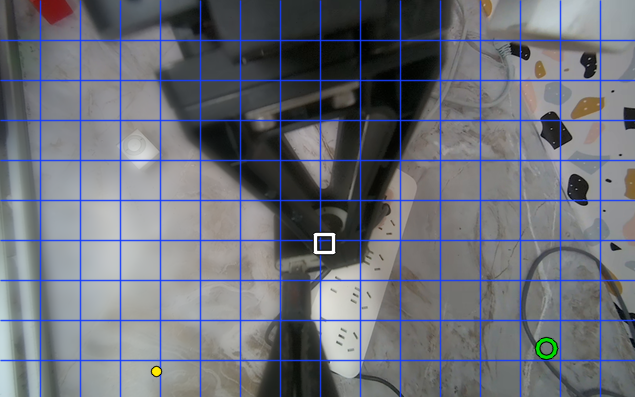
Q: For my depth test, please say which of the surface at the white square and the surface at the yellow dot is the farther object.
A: surface at the yellow dot
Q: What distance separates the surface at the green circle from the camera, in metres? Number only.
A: 0.387
